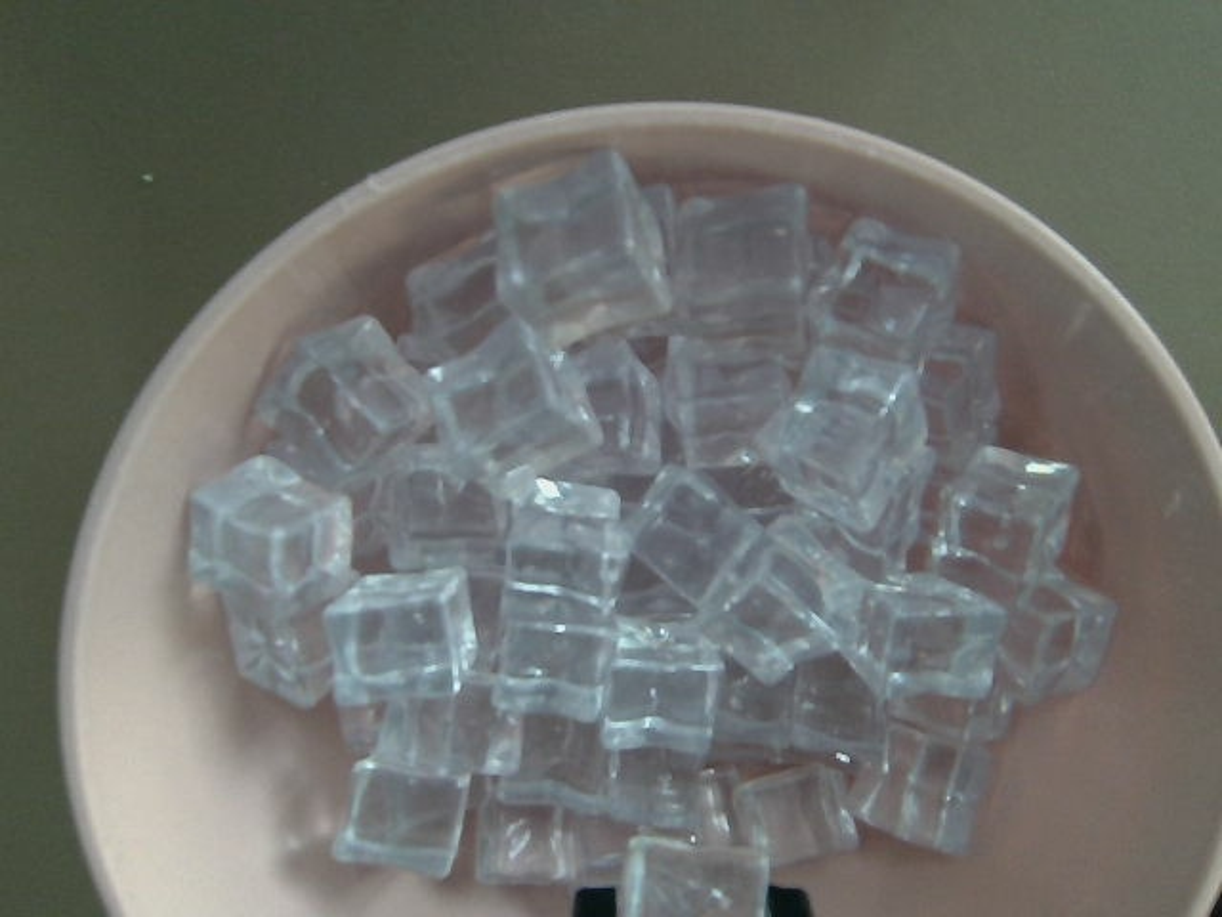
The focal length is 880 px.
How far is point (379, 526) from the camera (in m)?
0.175
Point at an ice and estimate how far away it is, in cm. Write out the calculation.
Position in the image: (579, 239)
Endpoints: (497, 276), (657, 224)
Span in the image = sqrt((657 - 497)^2 + (276 - 224)^2) = 168 px
True span: about 3.0 cm
Distance = focal length * true span / span in the image = 880 * 3.0 / 168 = 15.7 cm
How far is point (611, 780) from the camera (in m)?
0.196
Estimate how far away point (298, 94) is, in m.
0.223
